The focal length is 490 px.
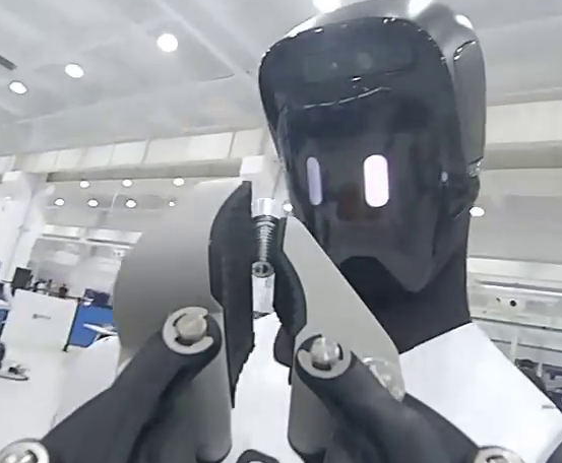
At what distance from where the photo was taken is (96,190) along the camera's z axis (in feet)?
23.29

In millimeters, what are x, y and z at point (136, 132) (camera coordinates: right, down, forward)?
(-2037, -1401, 6769)

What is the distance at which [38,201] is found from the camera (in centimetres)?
680.9

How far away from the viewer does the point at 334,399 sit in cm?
8.5

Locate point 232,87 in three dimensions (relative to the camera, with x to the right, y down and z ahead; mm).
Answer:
(-550, -1627, 5469)

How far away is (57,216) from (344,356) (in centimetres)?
770.6

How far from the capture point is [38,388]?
516.4cm

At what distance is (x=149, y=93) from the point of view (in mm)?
5907

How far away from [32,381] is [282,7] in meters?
4.75

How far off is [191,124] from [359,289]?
6352 millimetres

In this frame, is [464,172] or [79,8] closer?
[464,172]

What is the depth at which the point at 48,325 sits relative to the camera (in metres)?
6.34

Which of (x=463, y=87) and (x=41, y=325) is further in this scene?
(x=41, y=325)

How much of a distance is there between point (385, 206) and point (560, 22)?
4.38 metres

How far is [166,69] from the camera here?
537.1cm

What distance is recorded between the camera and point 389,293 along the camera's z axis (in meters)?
0.39

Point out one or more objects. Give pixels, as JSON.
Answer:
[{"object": "small silver bolt", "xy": [264, 237]}]

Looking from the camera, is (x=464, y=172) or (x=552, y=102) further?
(x=552, y=102)
